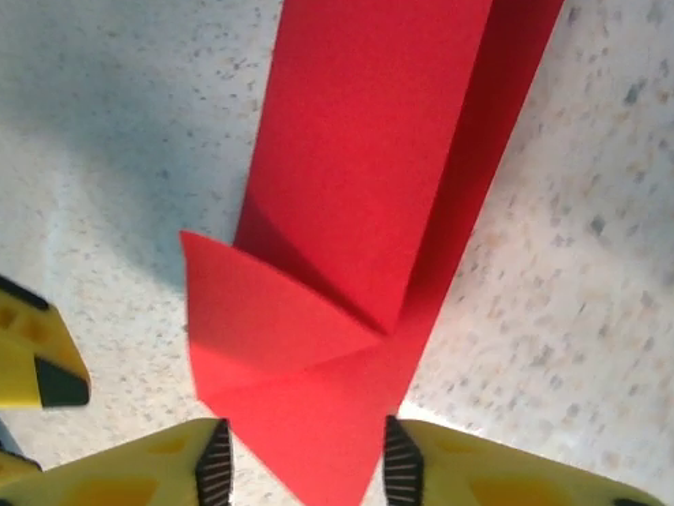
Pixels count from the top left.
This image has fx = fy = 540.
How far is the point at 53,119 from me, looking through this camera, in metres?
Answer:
Roughly 0.328 metres.
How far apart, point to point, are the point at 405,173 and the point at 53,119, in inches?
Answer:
Around 10.7 inches.
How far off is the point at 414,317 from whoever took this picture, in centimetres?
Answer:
Roughly 16.9 centimetres.
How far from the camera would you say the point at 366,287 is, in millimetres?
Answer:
171 millimetres from the camera.
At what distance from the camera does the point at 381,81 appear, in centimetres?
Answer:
I'd estimate 16.2 centimetres.
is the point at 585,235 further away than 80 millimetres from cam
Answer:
Yes.
